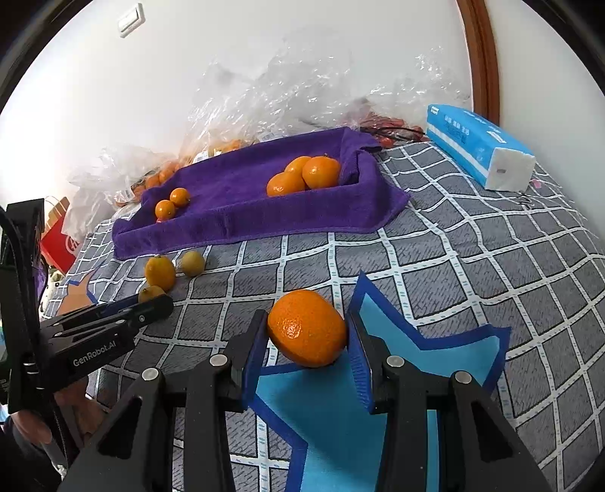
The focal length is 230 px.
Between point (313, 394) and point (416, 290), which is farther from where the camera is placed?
point (416, 290)

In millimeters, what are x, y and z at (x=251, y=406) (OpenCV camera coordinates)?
(-29, 79, 103)

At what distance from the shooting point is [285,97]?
0.322 meters

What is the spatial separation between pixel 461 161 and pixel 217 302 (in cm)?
30.6

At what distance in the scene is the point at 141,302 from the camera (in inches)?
6.46

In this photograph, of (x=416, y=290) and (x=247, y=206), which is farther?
(x=247, y=206)

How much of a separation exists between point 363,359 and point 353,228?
13.0 cm

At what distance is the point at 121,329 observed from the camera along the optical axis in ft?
0.340

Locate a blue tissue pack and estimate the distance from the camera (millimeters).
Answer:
(480,146), 176 millimeters

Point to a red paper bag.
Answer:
[61,238]

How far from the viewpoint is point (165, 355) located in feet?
0.460

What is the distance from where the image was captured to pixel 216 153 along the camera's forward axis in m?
0.395

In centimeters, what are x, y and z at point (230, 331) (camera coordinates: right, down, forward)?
(-5.4, 5.2, 15.1)

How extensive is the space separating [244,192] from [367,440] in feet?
0.971

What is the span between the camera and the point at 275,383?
0.371ft

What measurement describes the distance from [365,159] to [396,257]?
121mm

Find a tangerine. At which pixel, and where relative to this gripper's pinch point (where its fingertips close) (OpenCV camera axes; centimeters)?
[307,330], offset (-0.1, -0.5, -3.0)

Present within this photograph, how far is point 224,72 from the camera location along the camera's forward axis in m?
0.310

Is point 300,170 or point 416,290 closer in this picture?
point 416,290

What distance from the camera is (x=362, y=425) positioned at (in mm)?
89
